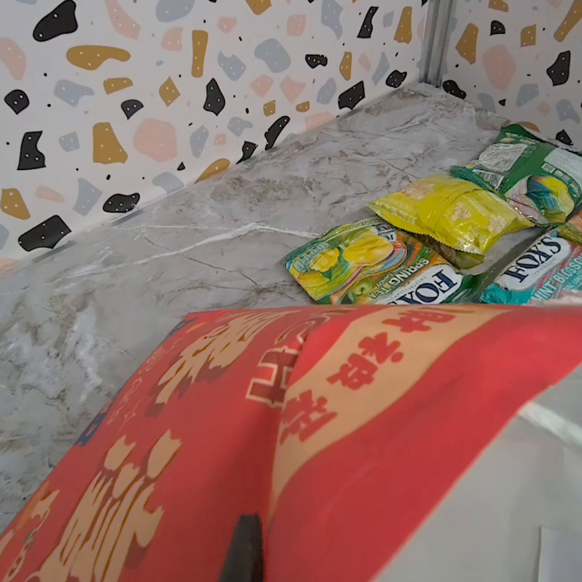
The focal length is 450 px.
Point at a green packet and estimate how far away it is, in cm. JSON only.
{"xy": [367, 264], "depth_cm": 44.2}
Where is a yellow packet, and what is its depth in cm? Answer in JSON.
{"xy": [442, 206], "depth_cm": 45.5}
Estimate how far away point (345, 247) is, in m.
0.456
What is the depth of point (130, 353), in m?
0.415
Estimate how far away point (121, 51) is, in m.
0.489
